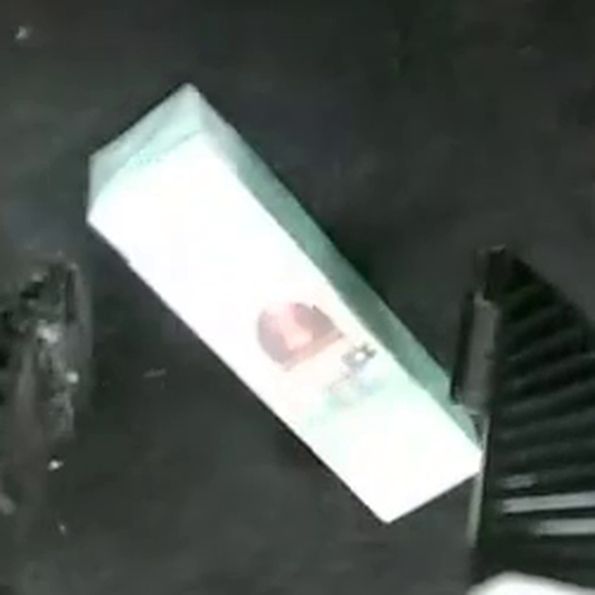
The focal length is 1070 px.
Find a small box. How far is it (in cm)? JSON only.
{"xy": [186, 202], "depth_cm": 12.5}
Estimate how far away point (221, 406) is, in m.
0.152
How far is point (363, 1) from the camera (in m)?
0.126
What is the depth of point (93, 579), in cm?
16.7
